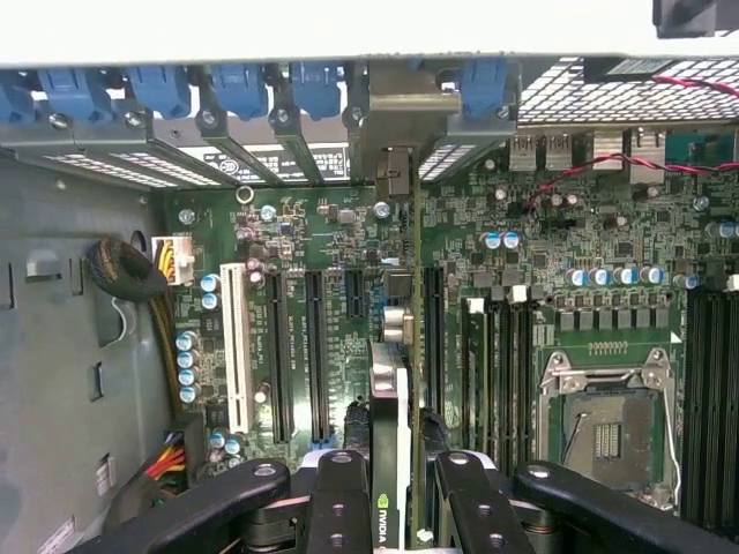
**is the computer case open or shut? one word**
Open

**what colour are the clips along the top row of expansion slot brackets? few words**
Blue

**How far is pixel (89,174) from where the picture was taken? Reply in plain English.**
The z-distance from the camera to pixel (89,174) is 16.7 centimeters.

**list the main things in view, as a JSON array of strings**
["computer case", "motherboard", "graphics card", "gripper fingers", "CPU socket", "expansion slots", "memory slots", "capacitors", "power cables", "slot brackets"]

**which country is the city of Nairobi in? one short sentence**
Nairobi is in Kenya.

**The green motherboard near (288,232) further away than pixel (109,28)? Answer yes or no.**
Yes

